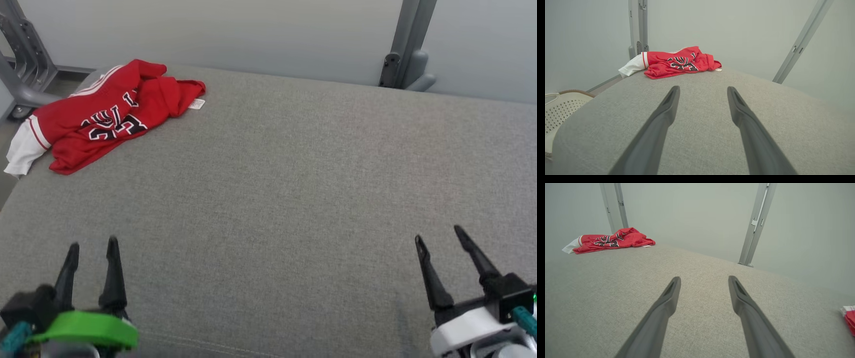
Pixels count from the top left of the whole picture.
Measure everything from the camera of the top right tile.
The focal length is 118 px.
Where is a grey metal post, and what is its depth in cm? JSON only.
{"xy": [640, 27], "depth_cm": 82.8}
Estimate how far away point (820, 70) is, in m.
0.705
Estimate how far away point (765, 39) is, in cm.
70.8
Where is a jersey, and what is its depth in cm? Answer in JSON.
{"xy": [675, 62], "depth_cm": 39.4}
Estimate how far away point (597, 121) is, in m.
0.218
